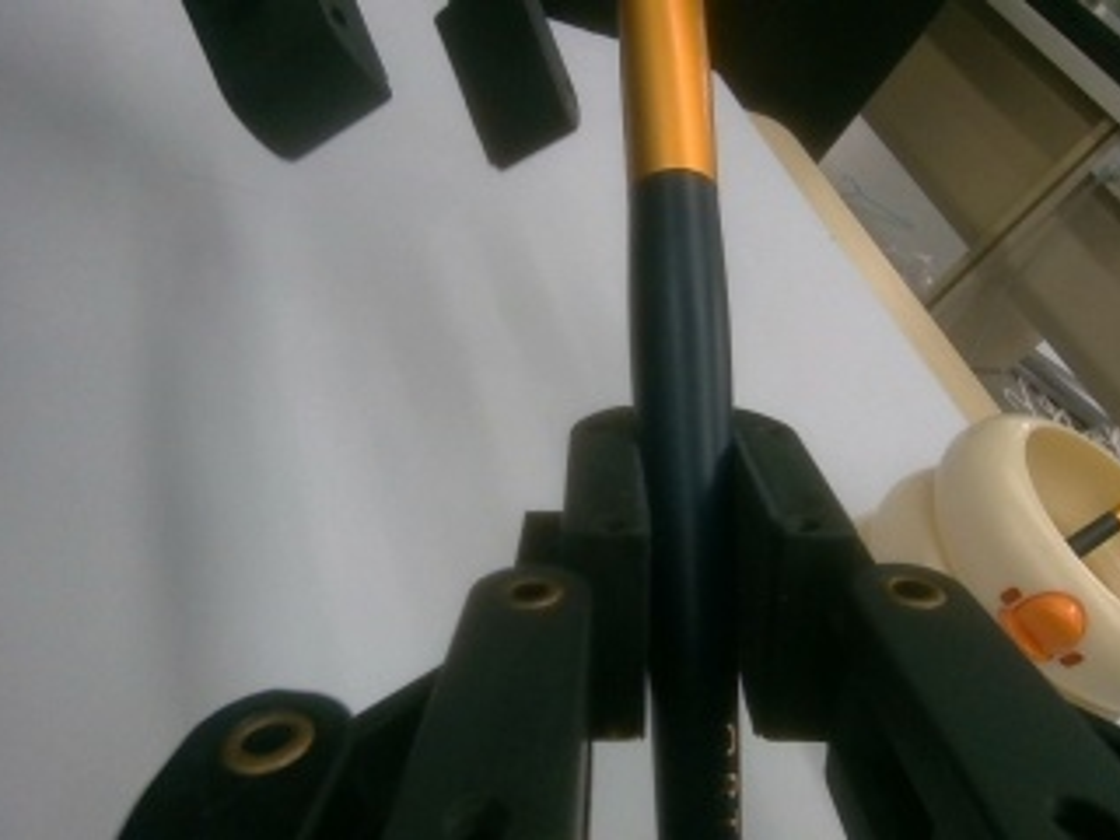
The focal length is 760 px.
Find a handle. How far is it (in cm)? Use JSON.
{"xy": [677, 351], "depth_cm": 8.7}
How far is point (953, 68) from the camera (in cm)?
162.5
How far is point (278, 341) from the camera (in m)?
0.26
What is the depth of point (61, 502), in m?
0.20
